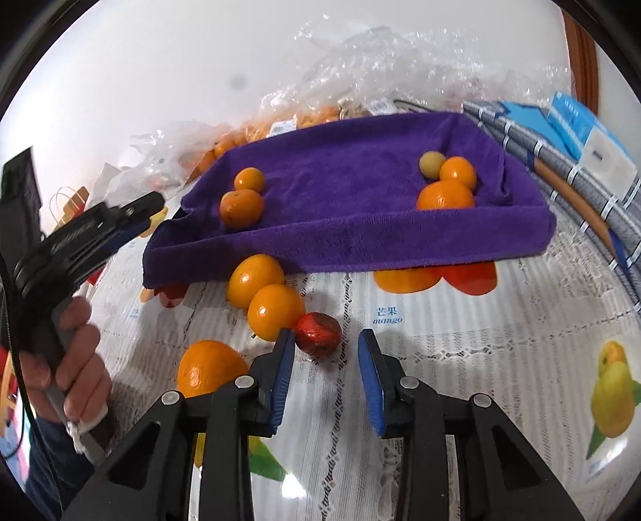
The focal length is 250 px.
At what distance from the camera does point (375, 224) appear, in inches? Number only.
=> 5.4
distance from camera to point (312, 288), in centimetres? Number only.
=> 16.5
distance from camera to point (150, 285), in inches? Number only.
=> 8.2
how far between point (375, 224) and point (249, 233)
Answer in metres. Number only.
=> 0.082
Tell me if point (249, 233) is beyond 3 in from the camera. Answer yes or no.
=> yes
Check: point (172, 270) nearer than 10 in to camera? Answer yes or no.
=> yes
